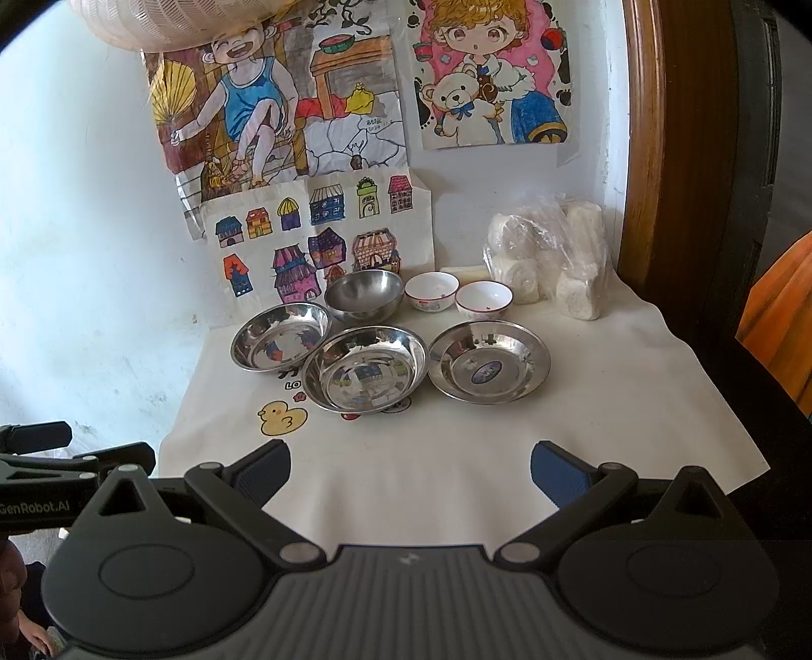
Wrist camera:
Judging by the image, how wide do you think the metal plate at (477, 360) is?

15.9 cm

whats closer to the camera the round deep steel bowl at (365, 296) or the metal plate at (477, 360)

the metal plate

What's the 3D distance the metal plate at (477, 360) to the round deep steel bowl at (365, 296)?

22.0 cm

